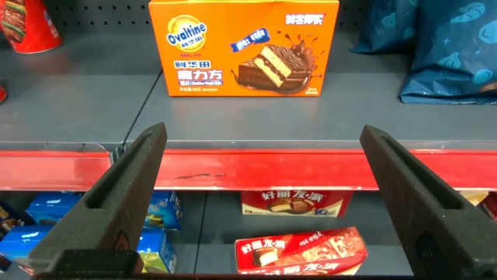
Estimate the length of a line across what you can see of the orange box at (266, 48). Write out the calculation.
Physical span ≈ 18.5 cm
Edges: (158, 48), (329, 48)
Apparent span = 329 - 158 = 171 px
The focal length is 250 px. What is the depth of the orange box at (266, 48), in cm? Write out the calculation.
Depth = focal length * physical span / apparent span = 250 * 18.5 / 171 = 27.0 cm
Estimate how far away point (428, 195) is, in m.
0.082
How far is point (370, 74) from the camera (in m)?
0.343
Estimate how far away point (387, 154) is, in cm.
10.3
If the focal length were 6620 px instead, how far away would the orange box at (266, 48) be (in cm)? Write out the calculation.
Depth = focal length * physical span / apparent span = 6620 * 18.5 / 171 = 716.2 cm
